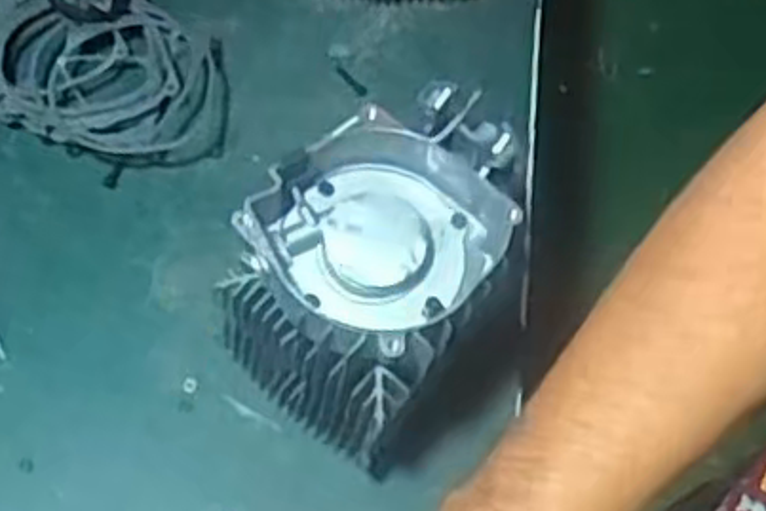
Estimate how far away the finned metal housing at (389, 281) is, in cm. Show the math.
Edges: (474, 94), (272, 401)
Actual size ≈ 21.2 cm
Apparent size = sqrt((474 - 272)^2 + (401 - 94)^2) = 367 px
Focal length ≈ 1110 px
Distance = focal length * actual size / apparent size = 1110 * 21.2 / 367 = 64.1 cm
